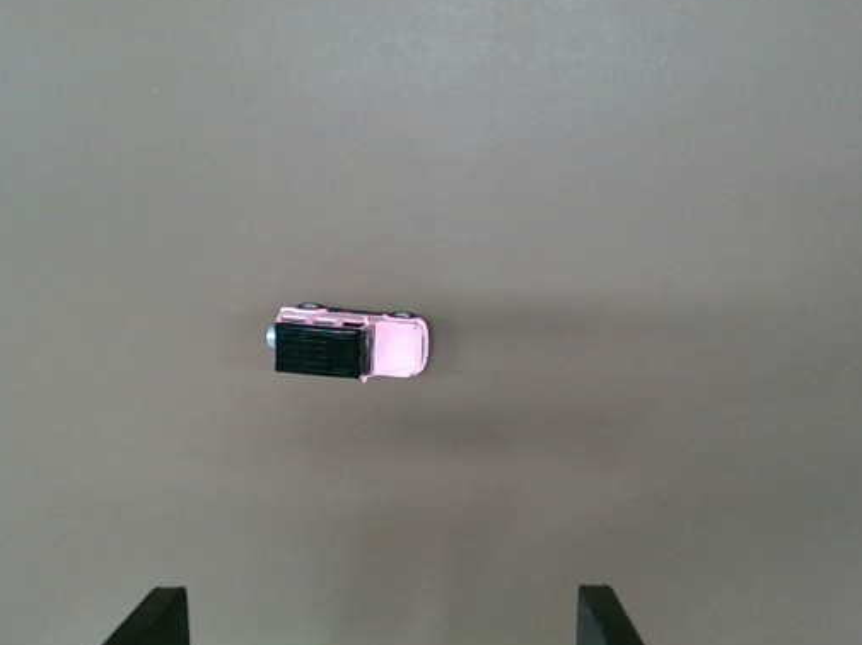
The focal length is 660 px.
[request] What advance is still needed to bring the fingertips level with the pink jeep toy at (x=355, y=348) (centimeters)? Roughly is fine. Don't use digits.
[reply] thirty-seven centimetres
[request] The pink jeep toy at (x=355, y=348) — how much sideways and how much up or down to line up (centimeters)? Roughly is fine. Don't use digits.
[reply] left by five centimetres and up by three centimetres
